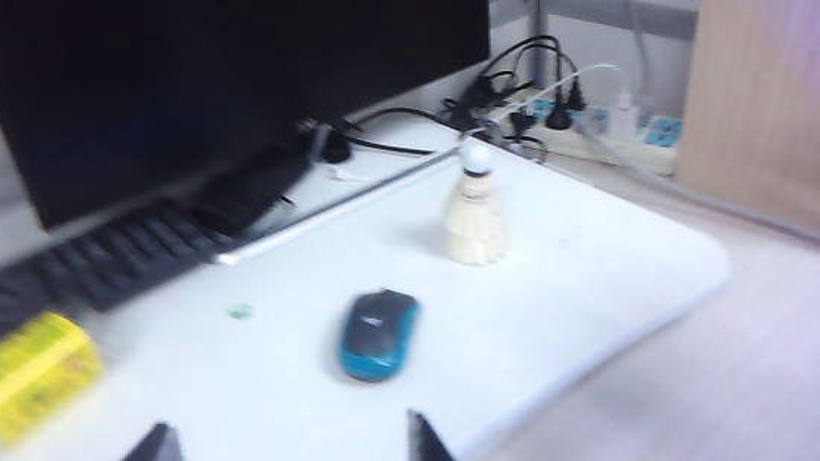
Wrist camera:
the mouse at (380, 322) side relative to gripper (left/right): right
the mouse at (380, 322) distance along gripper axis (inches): 13.1
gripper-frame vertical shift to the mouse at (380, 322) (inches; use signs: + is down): 10.9
